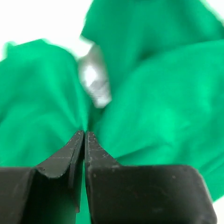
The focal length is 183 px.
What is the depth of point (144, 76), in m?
0.200
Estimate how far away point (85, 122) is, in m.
0.203
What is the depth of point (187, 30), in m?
0.202
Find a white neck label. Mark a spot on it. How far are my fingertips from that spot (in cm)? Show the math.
Where the fingertips would meet: pixel (84, 134), depth ≈ 14.9 cm
White neck label: pixel (95, 81), depth ≈ 20.9 cm
Forward = object depth - fingertip depth = 20.9 - 14.9 = 6.0 cm
Right of the fingertips ≈ 1.0 cm
Down from the fingertips ≈ -5.4 cm
Total distance = √(forward² + right² + down²) = √(6.0² + 1.0² + (-5.4)²) = 8.1 cm
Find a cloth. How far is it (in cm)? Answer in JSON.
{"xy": [165, 93], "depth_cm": 20.3}
